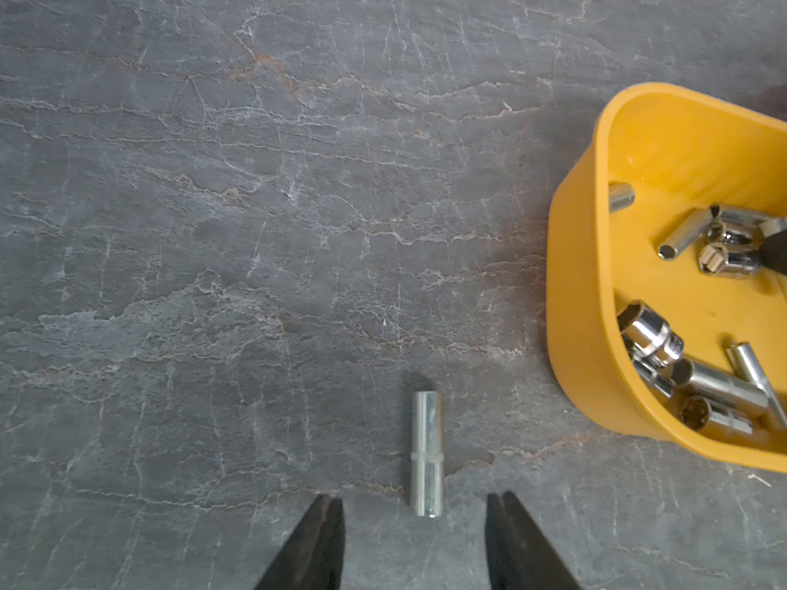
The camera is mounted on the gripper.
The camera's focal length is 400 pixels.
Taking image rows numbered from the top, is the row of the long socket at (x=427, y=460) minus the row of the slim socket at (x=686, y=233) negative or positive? positive
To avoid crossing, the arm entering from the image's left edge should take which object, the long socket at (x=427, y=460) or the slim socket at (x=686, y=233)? the long socket
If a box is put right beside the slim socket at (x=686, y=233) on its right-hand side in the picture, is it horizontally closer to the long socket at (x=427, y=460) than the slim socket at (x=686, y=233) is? no
